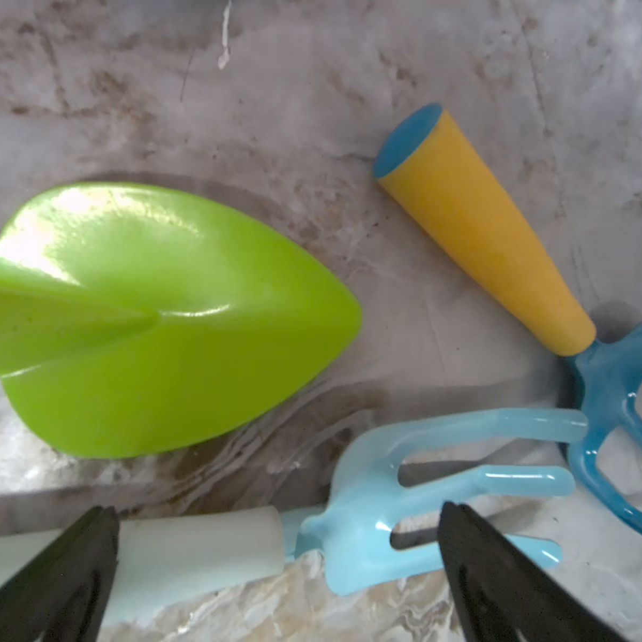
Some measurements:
(1) Should a hand pushing the green trowel near column 138, row 322 toward the gripper rest on its right side, camera's view?
[A] yes
[B] no
Solution: [B] no
(2) To increase the gap between the green trowel near column 138, row 322 and the light-blue rake near column 376, row 517 by moving only the green trowel near column 138, row 322, do I sweep it right or left in the image?
[A] left
[B] right
Solution: [A] left
(3) Hit the blue fork near column 609, row 378 sideways toward the nearest side edge of the frame. Which way is that, left or right?
[A] left
[B] right
Solution: [B] right
(4) If this image were displayed mirrored, would the blue fork near column 609, row 378 show up on the left or right half?
[A] left
[B] right
Solution: [A] left
